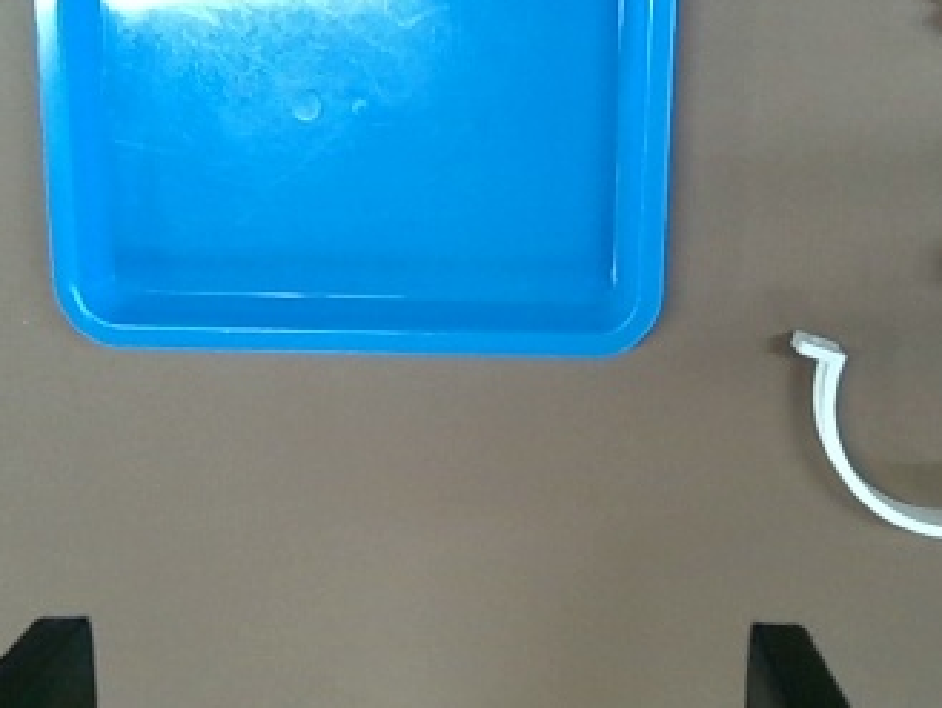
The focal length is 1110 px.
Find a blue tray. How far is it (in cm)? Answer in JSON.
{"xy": [356, 84], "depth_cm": 60.6}
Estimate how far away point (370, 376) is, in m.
0.639
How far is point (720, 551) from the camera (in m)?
0.656
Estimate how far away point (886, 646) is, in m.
0.666
